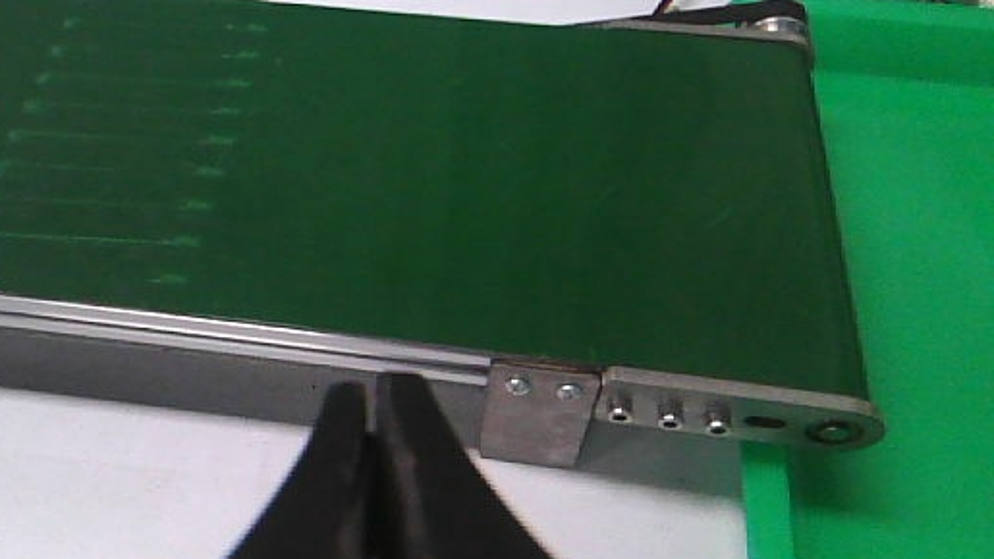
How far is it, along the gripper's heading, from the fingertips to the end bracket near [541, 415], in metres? ~0.16 metres
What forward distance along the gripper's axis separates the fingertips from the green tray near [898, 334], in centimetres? ~22 centimetres
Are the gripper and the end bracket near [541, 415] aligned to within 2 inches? no
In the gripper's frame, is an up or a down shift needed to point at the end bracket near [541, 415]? down
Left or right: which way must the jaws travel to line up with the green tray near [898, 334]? right
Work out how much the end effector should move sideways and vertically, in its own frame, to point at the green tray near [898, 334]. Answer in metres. 0.19 metres to the right / 0.10 metres down
